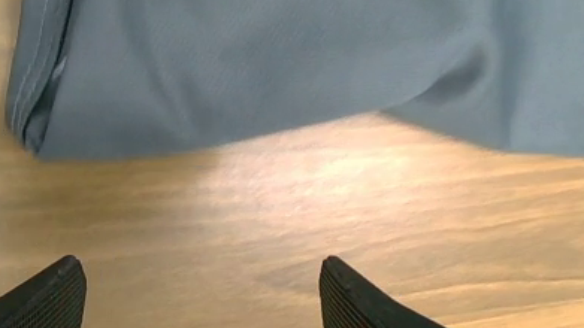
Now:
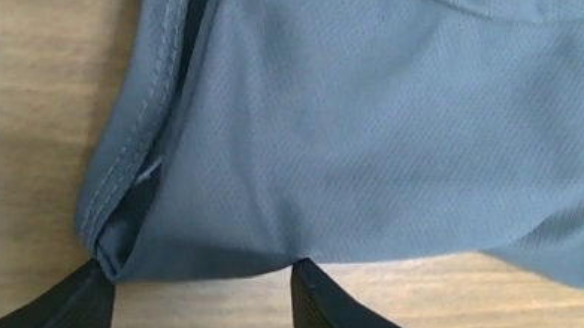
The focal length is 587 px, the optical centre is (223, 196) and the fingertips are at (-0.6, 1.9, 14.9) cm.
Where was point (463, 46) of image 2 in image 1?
out of view
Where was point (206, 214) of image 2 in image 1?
[111, 94]
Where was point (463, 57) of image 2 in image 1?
out of view
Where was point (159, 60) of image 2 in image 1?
out of view
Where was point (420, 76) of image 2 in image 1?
out of view
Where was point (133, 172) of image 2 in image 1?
[50, 65]
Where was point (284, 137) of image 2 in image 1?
[177, 20]
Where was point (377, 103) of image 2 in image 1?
out of view
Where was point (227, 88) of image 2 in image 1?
out of view
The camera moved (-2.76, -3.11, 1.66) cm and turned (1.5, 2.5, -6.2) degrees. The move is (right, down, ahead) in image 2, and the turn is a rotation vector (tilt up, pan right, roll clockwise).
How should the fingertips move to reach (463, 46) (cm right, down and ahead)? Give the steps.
Match in image 1: out of view, so can't triangulate
Estimated depth ≈ 15.3 cm
Right of the camera = (x - centre x) * depth / focal length = (463 - 223) * 15.3 / 587 = 6.3 cm
Down from the camera = (y - centre y) * depth / focal length = (46 - 196) * 15.3 / 587 = -3.9 cm
From the fingertips = (right, down, depth) - fingertips = (6.3, -3.9, 15.3) - (-0.6, 1.9, 14.9) = (6.9, -5.8, 0.4) cm
Between the fingers? no
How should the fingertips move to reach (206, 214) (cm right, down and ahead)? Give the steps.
Match in image 1: (111, 94)
Lens distortion: small
Without the rotation = (111, 94) rotated by (-1.5, -2.5, 6.2) degrees = (96, 96)
Parallax in y = 96 - 214 = -118 px
Pixels from centre = 96 - 196 = -100 px
Depth = (focal length * move down - pixels from centre * move ahead) / parallax = (587 * (-3.11) - (-100) * 1.66) / (-118) = (-1825.57 - (-166)) / (-118) = -1659.57 / (-118) = 14.1 cm
Right of the camera = (x - centre x) * depth / focal length = (206 - 223) * 14.1 / 587 = -0.4 cm
Down from the camera = (y - centre y) * depth / focal length = (214 - 196) * 14.1 / 587 = 0.4 cm
From the fingertips = (right, down, depth) - fingertips = (-0.4, 0.4, 14.1) - (-0.6, 1.9, 14.9) = (0.2, -1.5, -0.8) cm
Between the fingers? maybe
